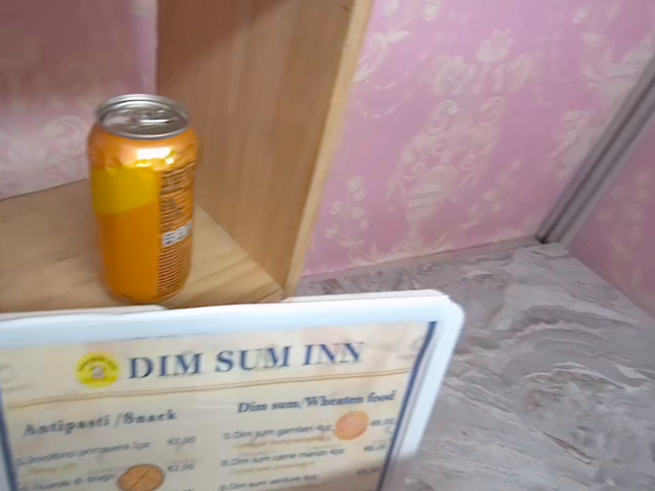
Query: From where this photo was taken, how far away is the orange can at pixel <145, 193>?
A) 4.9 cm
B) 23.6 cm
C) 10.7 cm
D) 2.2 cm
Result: B
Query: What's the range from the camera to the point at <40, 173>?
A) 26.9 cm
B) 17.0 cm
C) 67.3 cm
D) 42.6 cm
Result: D
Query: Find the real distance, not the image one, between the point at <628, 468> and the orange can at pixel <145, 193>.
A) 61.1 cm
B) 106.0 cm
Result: A
